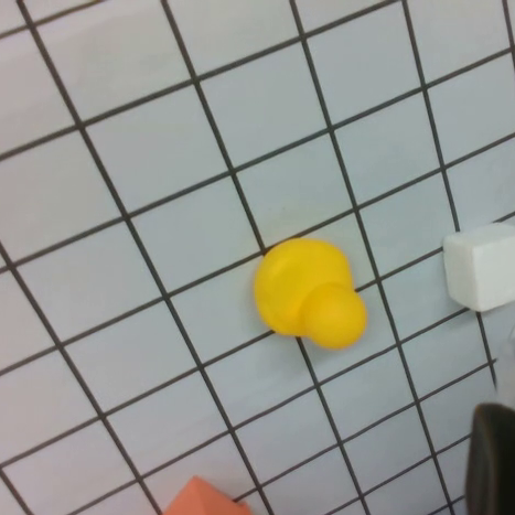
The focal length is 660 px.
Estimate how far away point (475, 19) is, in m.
0.381
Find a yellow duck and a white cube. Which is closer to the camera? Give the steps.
Yellow duck: at (308, 298), depth ≈ 35.7 cm
White cube: at (486, 258), depth ≈ 40.4 cm
Compare the depths: 35.7 < 40.4
Closer: yellow duck
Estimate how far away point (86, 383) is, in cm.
36.3
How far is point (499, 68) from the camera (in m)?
0.396
